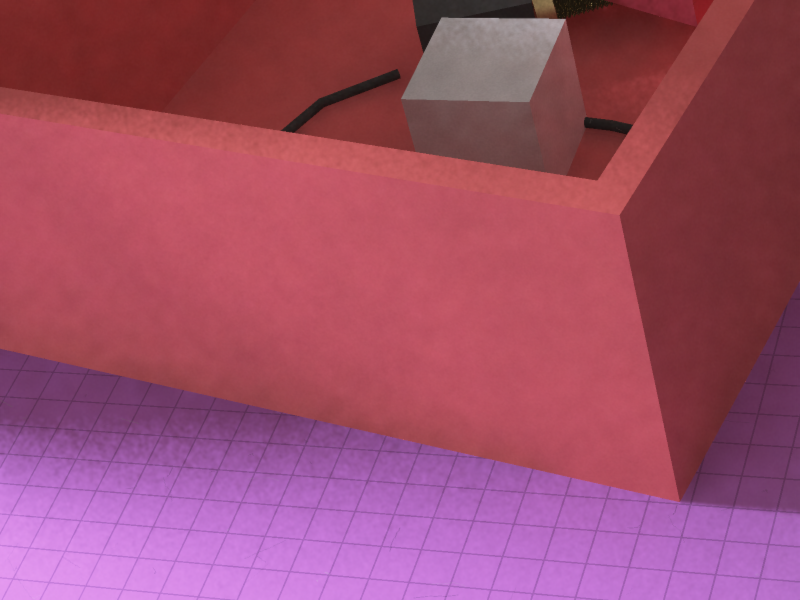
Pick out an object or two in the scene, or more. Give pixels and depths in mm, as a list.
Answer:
- block [498, 94]: 829 mm

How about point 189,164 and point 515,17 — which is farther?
point 515,17

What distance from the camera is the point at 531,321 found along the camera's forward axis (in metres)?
0.710

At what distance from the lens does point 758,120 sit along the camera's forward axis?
74.1 centimetres

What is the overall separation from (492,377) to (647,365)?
60mm

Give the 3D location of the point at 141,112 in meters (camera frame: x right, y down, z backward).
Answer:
(-0.083, -0.060, -0.749)

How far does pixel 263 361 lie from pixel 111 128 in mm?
100

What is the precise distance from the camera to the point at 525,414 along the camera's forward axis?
74.4 centimetres

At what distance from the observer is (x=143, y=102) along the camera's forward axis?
3.091 ft

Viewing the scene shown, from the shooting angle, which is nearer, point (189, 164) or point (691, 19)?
point (189, 164)

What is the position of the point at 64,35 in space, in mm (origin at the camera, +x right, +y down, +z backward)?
(-128, -101, -891)

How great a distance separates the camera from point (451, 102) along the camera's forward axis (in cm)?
83.4

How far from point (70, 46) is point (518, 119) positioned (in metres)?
0.184

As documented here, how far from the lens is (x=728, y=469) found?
742mm

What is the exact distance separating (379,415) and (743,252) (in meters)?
0.133

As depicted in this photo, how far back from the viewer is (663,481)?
28.88 inches

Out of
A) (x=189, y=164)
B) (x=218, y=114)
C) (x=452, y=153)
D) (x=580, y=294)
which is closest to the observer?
(x=580, y=294)

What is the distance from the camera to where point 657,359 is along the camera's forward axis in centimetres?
70.1
